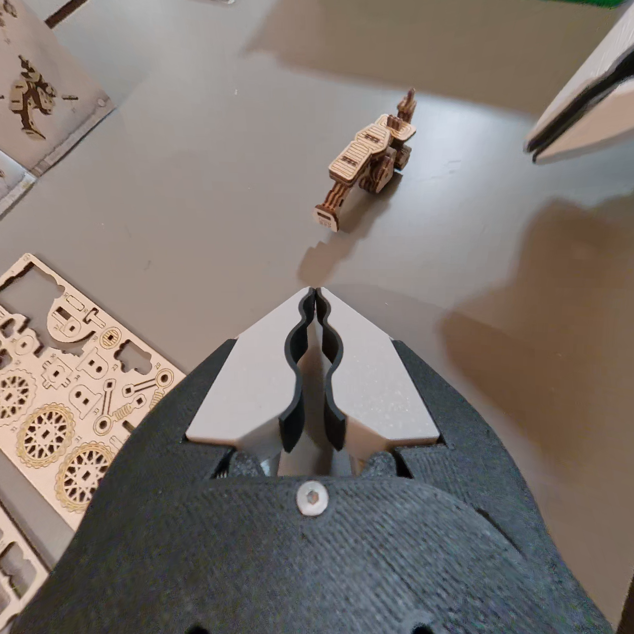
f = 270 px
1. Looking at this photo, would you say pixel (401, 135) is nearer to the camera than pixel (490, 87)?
yes
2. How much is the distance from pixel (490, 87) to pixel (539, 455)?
It comes to 0.255 metres.
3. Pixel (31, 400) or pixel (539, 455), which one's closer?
Pixel (539, 455) is nearer the lens.
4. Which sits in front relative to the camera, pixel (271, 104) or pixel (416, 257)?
I'd say pixel (416, 257).
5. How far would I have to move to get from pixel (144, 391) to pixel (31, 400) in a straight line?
About 0.070 metres, straight-line.
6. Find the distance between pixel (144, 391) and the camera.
Maybe 0.155 metres.
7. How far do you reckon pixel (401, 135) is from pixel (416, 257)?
About 0.073 metres, straight-line.
